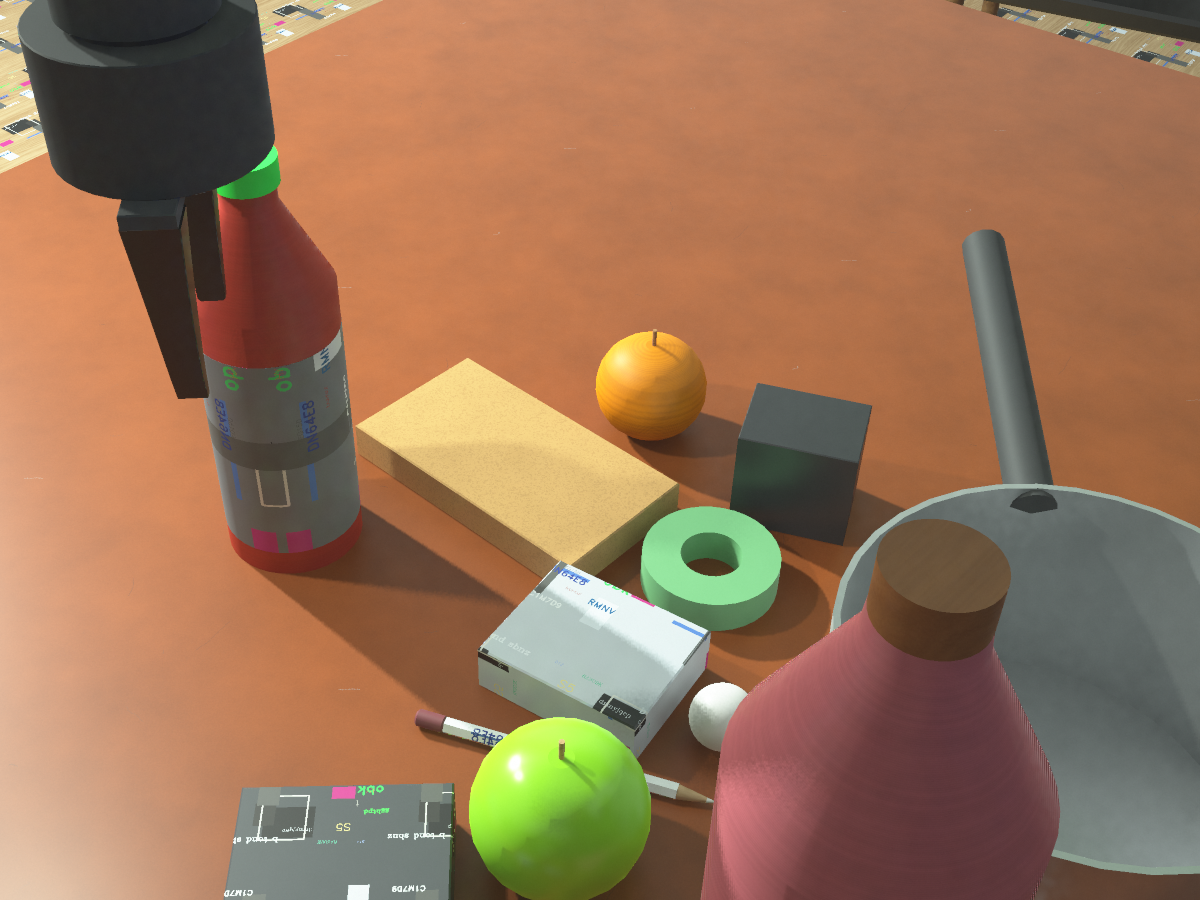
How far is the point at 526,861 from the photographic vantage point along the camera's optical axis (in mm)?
570

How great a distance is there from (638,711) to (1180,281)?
0.55 meters

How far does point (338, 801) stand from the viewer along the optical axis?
60.9 centimetres

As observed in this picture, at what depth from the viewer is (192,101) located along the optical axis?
457 millimetres

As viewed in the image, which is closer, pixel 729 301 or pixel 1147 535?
pixel 1147 535

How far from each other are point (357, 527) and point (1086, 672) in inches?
14.77

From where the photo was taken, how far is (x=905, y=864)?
342 millimetres

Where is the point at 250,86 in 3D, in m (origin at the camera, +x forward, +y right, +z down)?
(0.474, -0.114, -0.119)

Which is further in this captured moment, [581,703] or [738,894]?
[581,703]

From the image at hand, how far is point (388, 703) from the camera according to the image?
68.7 cm

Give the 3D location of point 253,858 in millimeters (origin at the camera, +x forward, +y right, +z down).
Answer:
(587, -140, 165)

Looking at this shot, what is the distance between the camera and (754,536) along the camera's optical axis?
754mm

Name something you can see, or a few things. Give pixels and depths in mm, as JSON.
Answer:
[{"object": "block", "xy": [799, 462], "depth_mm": 750}]

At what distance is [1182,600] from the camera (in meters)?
0.65

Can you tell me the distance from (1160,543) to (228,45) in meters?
0.44

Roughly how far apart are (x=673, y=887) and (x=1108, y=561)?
0.24 metres

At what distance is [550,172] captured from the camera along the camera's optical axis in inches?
42.07

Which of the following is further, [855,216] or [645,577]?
[855,216]
